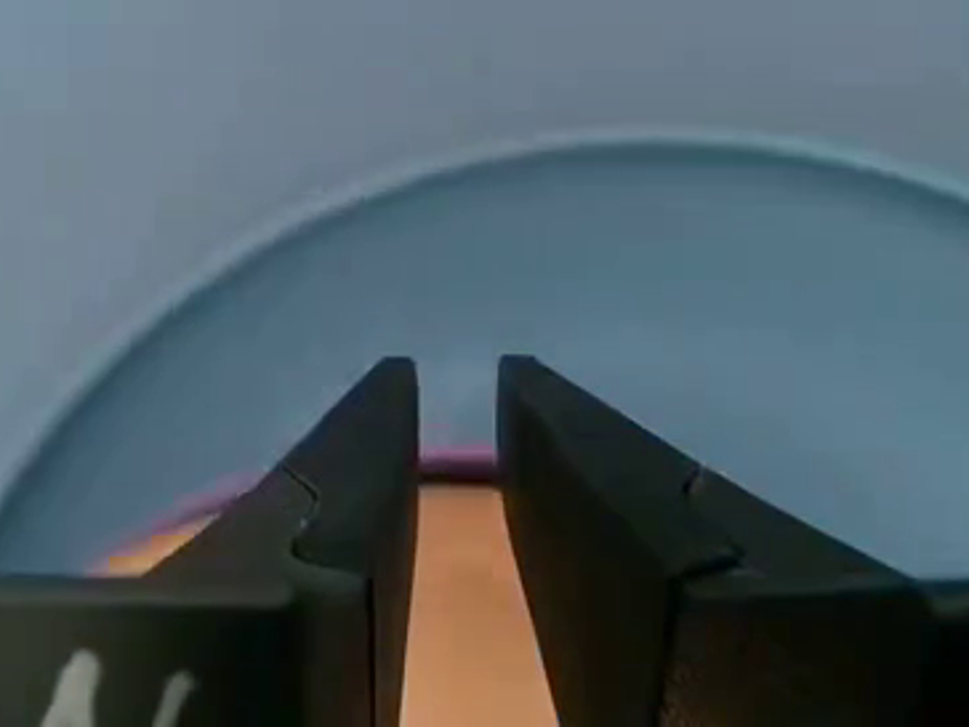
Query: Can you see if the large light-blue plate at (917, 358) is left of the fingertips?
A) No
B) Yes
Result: A)
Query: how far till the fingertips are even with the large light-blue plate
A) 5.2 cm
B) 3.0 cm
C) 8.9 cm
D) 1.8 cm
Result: B)
